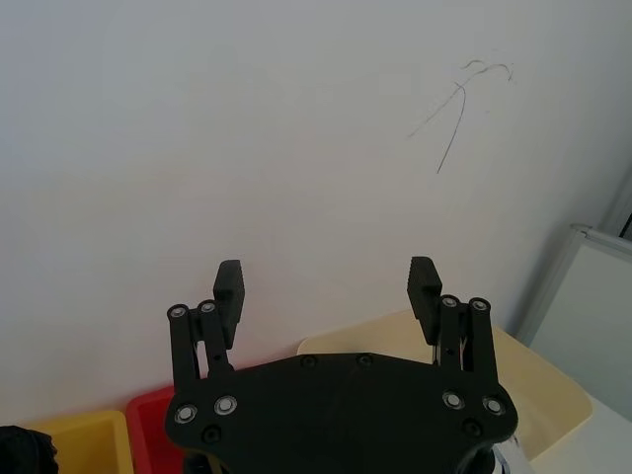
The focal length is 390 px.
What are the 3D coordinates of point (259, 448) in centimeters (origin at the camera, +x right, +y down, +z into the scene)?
(-1.4, 5.4, 9.9)

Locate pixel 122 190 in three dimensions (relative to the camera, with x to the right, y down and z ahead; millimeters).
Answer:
(-147, -37, 296)

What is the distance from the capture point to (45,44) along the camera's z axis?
23.4 cm

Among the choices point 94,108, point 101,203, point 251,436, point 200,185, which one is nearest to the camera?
point 251,436

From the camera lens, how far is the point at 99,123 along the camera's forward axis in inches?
10.57

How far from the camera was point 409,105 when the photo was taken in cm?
42.2

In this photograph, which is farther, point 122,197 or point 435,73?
point 435,73

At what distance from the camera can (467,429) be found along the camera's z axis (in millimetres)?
105

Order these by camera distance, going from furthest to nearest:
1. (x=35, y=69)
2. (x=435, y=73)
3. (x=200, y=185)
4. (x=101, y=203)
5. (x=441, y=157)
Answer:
(x=441, y=157) → (x=435, y=73) → (x=200, y=185) → (x=101, y=203) → (x=35, y=69)

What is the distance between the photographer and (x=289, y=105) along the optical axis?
1.138ft

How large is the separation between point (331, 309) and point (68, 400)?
29.9 centimetres

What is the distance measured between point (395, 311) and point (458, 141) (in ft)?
0.871

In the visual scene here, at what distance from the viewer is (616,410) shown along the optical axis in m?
0.689

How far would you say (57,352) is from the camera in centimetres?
31.5

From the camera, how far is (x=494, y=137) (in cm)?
52.4

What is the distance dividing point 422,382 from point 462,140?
0.443m

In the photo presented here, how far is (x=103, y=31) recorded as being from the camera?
0.813 ft

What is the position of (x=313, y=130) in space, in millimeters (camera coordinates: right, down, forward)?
(-2, -103, 373)

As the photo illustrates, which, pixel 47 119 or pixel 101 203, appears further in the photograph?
pixel 101 203

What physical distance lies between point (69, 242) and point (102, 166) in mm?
63

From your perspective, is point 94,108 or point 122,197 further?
point 122,197

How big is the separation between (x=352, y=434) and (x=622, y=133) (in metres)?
0.883

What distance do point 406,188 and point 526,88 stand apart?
22.4 cm
